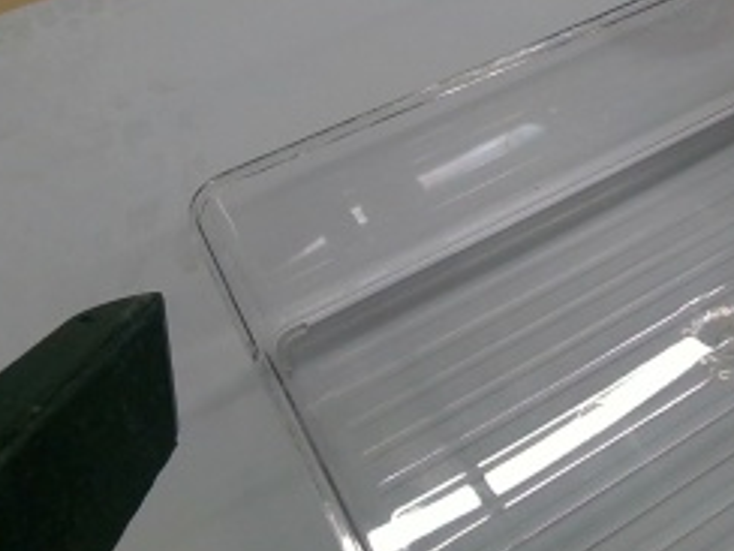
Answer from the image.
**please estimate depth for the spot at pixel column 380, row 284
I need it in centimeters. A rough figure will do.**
Roughly 22 centimeters from the viewpoint.

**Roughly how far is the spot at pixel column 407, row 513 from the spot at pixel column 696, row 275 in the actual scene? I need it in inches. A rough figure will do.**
Just about 5 inches.

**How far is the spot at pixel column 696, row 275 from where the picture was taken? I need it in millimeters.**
I'd say 214 millimeters.

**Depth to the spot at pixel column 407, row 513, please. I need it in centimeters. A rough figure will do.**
The depth is 18 centimeters.

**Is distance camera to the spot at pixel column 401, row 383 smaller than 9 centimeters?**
no

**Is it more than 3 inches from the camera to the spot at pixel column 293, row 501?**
yes

